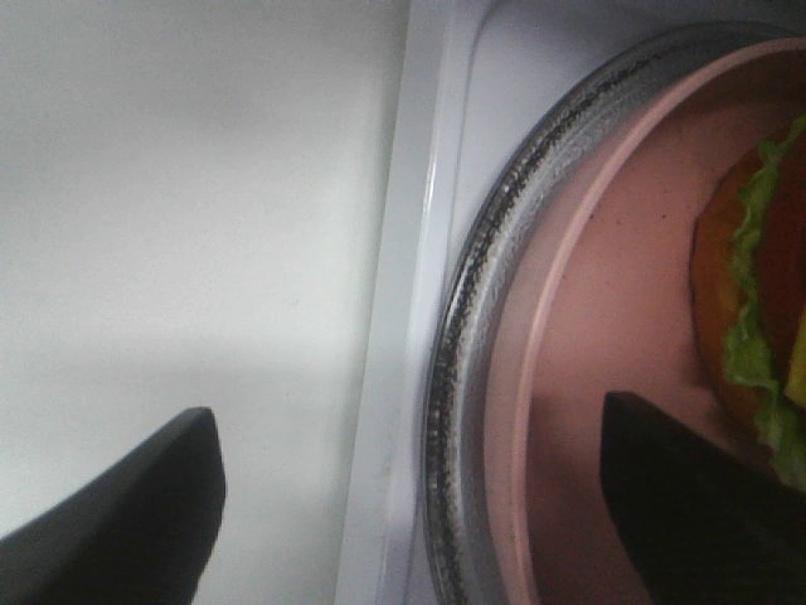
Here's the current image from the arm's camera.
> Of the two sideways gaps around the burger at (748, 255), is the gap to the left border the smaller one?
No.
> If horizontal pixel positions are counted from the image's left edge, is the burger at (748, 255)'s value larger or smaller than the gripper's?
Larger.
